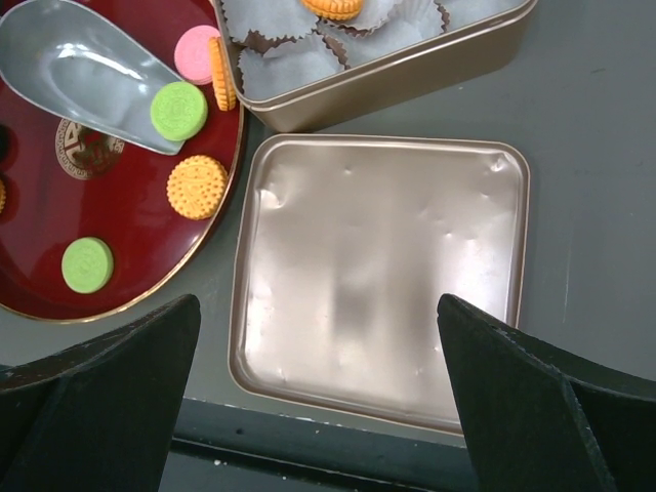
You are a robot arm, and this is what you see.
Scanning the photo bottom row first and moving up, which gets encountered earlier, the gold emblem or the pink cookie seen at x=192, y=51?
The gold emblem
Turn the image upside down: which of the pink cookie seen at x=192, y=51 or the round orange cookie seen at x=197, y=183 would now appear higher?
The round orange cookie
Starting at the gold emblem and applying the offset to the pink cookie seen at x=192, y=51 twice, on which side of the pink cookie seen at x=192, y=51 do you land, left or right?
Right
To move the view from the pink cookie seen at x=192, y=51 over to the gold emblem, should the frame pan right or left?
Left
